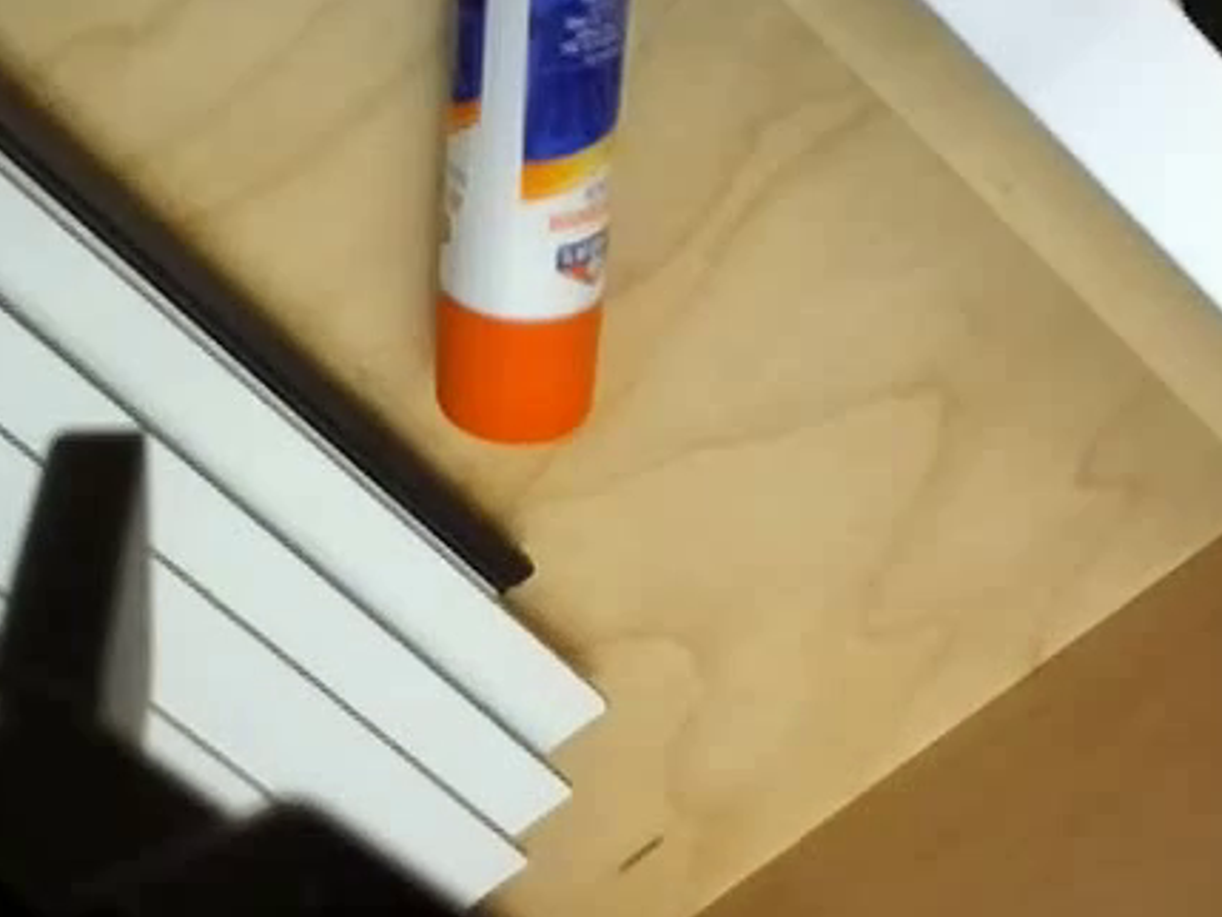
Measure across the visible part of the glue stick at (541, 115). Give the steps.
Actual size: about 2.6 cm
Edge pixels: (448, 111), (616, 119)
Apparent size = sqrt((616 - 448)^2 + (119 - 111)^2) = 168 px
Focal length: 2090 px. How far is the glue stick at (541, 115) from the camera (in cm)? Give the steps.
Depth = focal length * actual size / apparent size = 2090 * 2.6 / 168 = 32.3 cm
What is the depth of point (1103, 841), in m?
0.365
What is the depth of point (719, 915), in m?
0.425
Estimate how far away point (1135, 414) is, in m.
0.376
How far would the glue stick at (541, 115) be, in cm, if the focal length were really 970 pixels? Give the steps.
Depth = focal length * actual size / apparent size = 970 * 2.6 / 168 = 15.0 cm
